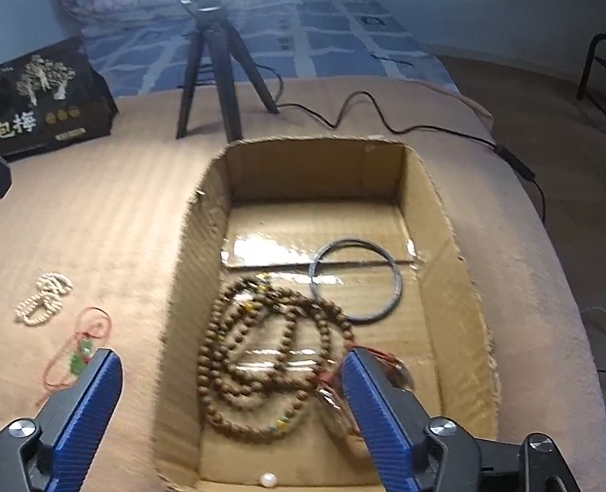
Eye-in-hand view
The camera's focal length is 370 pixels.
lens-to-surface at (402, 76) distance: 22 inches
camera range to the surface at (385, 196): 13 inches
more distant of the surface at (176, 123) / the surface at (315, 327): the surface at (176, 123)
measured distance the surface at (38, 223) to the surface at (385, 196): 15 inches
camera-to-surface at (251, 198) distance: 13 inches
distance from camera to the surface at (530, 258): 12 inches
d(the surface at (315, 327), the surface at (402, 76)): 19 inches
